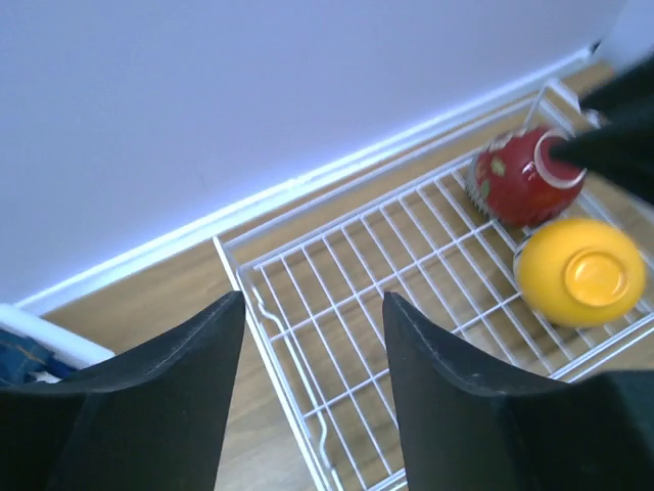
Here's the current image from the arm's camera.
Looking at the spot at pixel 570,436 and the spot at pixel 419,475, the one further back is the spot at pixel 419,475.
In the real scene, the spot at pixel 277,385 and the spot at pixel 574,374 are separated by 32cm, point to point.
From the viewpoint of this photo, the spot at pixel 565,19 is 56cm away.
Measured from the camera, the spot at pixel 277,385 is 35cm away.
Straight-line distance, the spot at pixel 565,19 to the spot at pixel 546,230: 37cm.
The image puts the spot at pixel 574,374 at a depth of 43cm.
